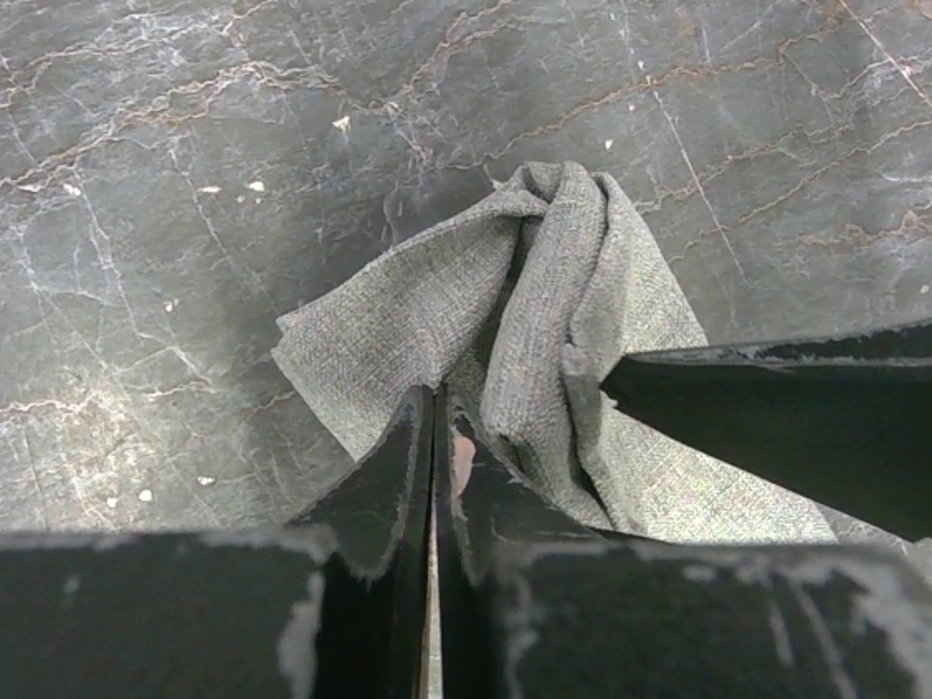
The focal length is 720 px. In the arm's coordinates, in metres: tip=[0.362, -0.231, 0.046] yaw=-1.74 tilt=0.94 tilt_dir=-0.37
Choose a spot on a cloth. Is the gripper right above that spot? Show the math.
Cloth: pixel (503, 308)
Going straight down, the gripper lands at: (401, 391)
Gap right in the image ≈ 0.018 m
Gap up in the image ≈ 0.020 m
Image right, in the arm's axes = (cos(yaw), sin(yaw)) = (cos(-1.74), sin(-1.74)) = (-0.168, -0.986)
Image up, in the arm's axes = (-sin(yaw), cos(yaw)) = (0.986, -0.168)
Move = gap right × image right + gap up × image up = 0.018 × (-0.168, -0.986) + 0.020 × (0.986, -0.168) = (0.017, -0.021) m
Target = tip + move = (0.362, -0.231) + (0.017, -0.021) = (0.379, -0.252) m
Distance to move = √(0.017² + (-0.021)²) = 0.027 m
Lined up (within 0.02 m)? 0.027 ≥ 0.02, so no
